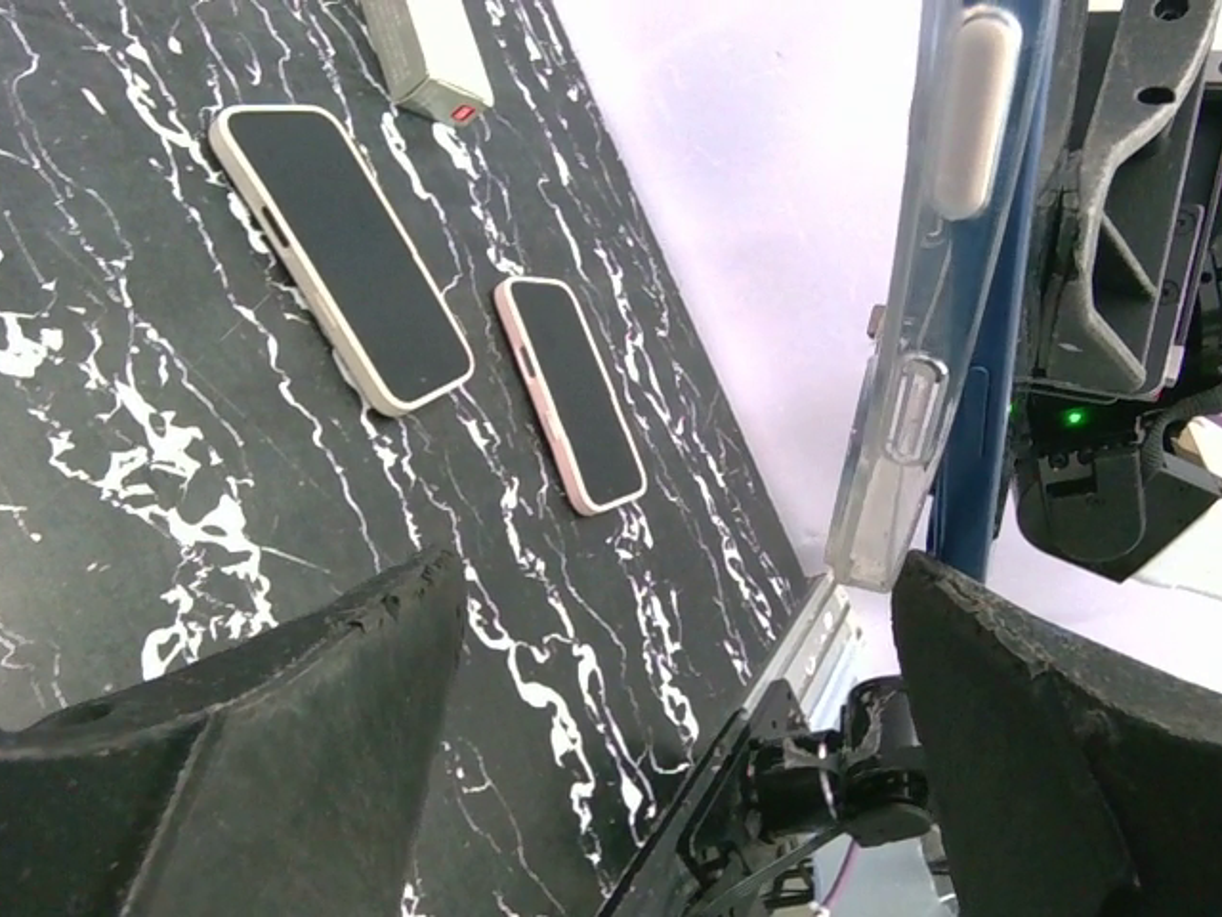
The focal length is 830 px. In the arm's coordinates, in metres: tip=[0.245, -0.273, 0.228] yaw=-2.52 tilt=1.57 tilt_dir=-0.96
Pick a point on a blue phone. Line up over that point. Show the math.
Blue phone: pixel (974, 501)
Where the gripper would land: (74, 776)
Error right in the picture ≈ 0.001 m
Error up in the picture ≈ -0.007 m (measured parallel to the ground, though from here the point appears above the landing spot)
Picture right, in the arm's axes = (cos(yaw), sin(yaw)) = (cos(-2.52), sin(-2.52)) = (-0.813, -0.582)
Picture up, in the arm's axes = (-sin(yaw), cos(yaw)) = (0.582, -0.813)
Move = error right · picture right + error up · picture up = 0.001 · (-0.813, -0.582) + (-0.007) · (0.582, -0.813) = (-0.005, 0.005) m
Goal = tip + move = (0.245, -0.273) + (-0.005, 0.005) = (0.240, -0.268) m
Length of the move = √((-0.005)² + 0.005²) = 0.007 m
Lined up before the move (within 0.02 m)? 0.007 < 0.02, so yes
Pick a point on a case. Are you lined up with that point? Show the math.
Case: pixel (936, 287)
Where the gripper would land: (74, 776)
Error right in the picture ≈ -0.039 m (measured parallel to the ground, though from here the point appears right of the landing spot)
Error up in the picture ≈ -0.005 m (measured parallel to the ground, though from here the point appears above the landing spot)
Picture right, in the arm's axes = (cos(yaw), sin(yaw)) = (cos(-2.52), sin(-2.52)) = (-0.813, -0.582)
Picture up, in the arm's axes = (-sin(yaw), cos(yaw)) = (0.582, -0.813)
Move = error right · picture right + error up · picture up = -0.039 · (-0.813, -0.582) + (-0.005) · (0.582, -0.813) = (0.029, 0.027) m
Goal = tip + move = (0.245, -0.273) + (0.029, 0.027) = (0.274, -0.246) m
Length of the move = √(0.029² + 0.027²) = 0.040 m
Lined up (within 0.02 m)? 0.040 ≥ 0.02, so no
